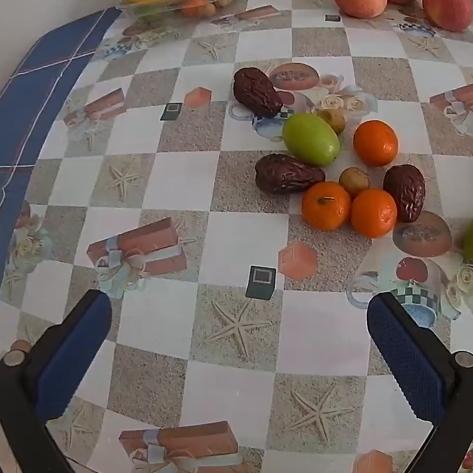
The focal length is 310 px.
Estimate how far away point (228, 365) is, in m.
0.203
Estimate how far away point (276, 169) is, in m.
0.229
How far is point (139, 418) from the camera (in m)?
0.192
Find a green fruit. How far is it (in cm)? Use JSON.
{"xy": [307, 135], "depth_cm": 23.3}
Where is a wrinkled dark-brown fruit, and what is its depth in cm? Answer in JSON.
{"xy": [280, 173], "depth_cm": 22.8}
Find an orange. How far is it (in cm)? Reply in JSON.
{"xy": [374, 137], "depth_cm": 22.2}
